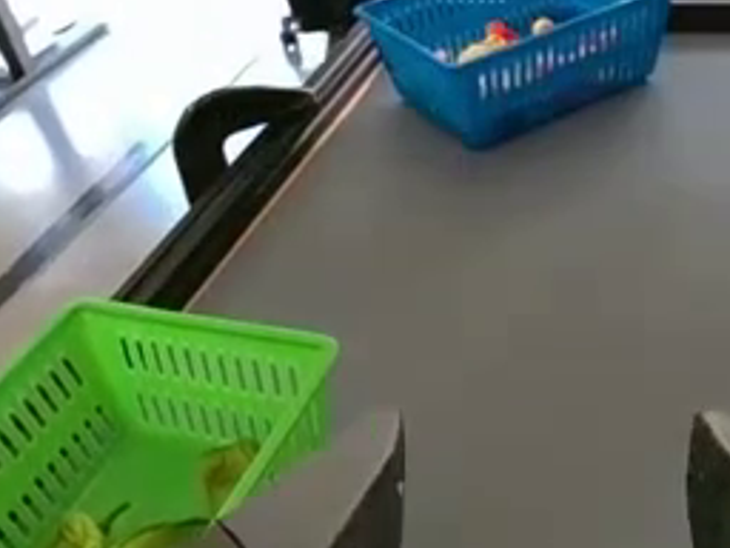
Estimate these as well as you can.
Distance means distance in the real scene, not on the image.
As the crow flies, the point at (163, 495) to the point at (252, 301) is 11 centimetres.
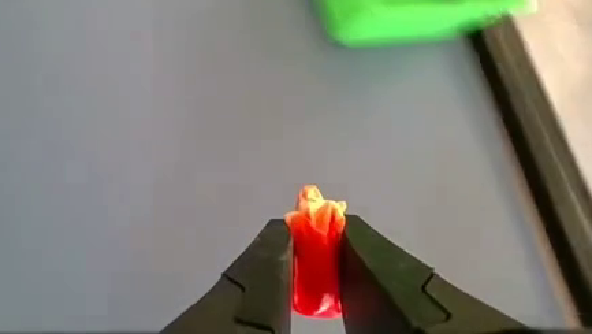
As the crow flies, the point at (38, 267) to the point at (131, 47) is 12 centimetres.
